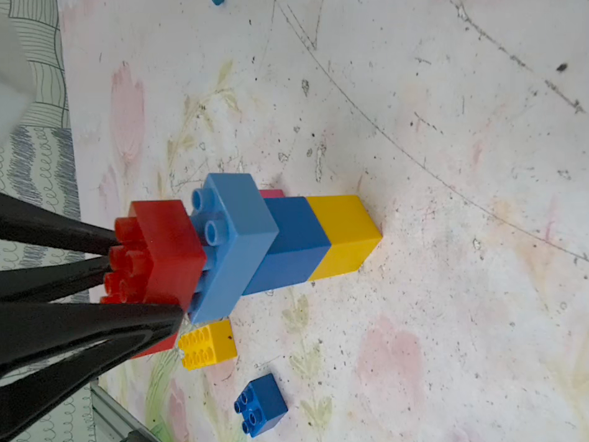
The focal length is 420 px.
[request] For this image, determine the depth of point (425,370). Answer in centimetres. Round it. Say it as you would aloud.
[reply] Twenty-two centimetres
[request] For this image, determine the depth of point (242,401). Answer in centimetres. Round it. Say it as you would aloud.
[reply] Thirty-four centimetres
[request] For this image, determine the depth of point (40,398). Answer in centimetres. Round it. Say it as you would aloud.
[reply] Eighteen centimetres
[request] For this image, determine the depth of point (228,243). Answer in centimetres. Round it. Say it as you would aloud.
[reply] Eighteen centimetres
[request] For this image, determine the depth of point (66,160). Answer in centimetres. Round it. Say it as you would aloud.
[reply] Seventy-nine centimetres
